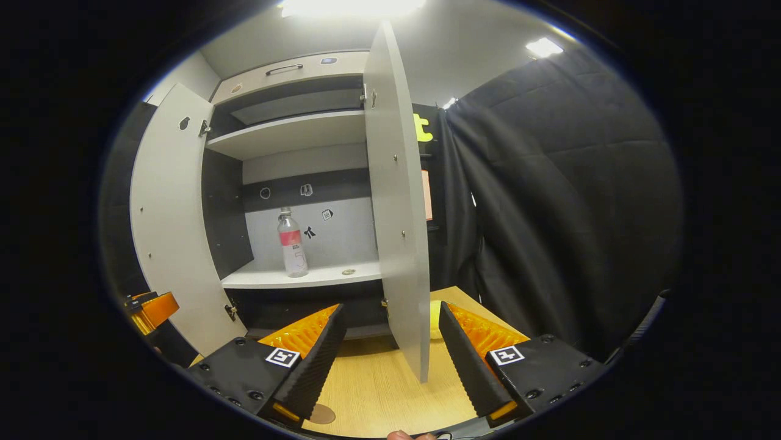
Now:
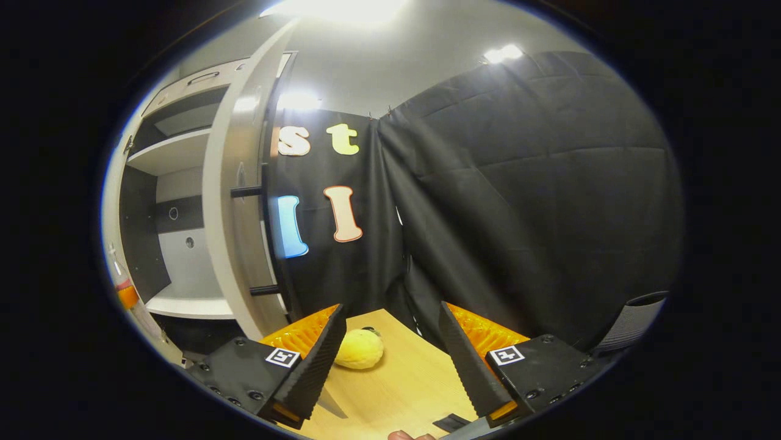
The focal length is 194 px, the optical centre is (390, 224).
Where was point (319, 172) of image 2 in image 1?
hidden
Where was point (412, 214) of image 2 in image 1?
[486, 196]
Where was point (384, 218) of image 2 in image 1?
[459, 200]
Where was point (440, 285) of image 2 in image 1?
[510, 264]
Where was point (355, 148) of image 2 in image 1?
[429, 135]
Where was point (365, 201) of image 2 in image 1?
[442, 184]
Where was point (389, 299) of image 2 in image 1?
[461, 278]
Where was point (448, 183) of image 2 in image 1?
[519, 168]
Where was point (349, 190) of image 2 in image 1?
[426, 174]
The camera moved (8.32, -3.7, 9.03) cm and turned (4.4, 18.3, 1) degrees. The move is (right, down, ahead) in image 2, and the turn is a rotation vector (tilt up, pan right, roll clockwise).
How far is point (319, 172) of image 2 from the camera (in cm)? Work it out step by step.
Same point in image 1: hidden, so can't triangulate
Estimated depth: about 88.8 cm
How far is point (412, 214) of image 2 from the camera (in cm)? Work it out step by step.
Same point in image 1: (486, 196)
Lens distortion: too large to triangulate
Estimated depth: about 96.8 cm
